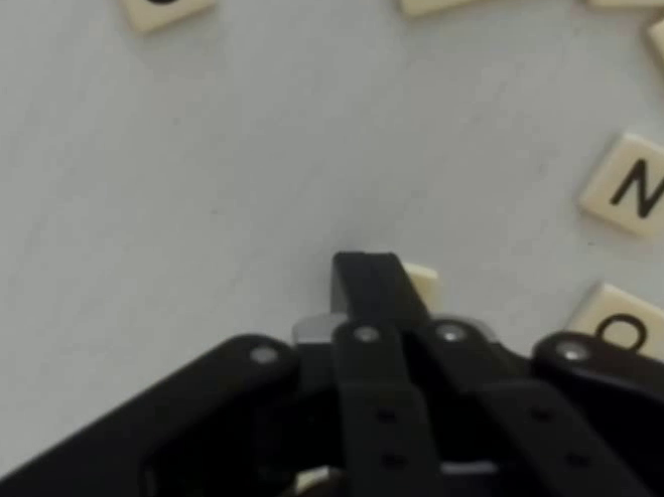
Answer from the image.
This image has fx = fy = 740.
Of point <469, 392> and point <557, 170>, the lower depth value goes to point <469, 392>.
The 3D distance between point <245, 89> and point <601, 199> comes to 82mm.
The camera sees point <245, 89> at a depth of 160mm.
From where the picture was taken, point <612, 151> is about 168mm away.
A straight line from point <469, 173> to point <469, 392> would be 70mm long.
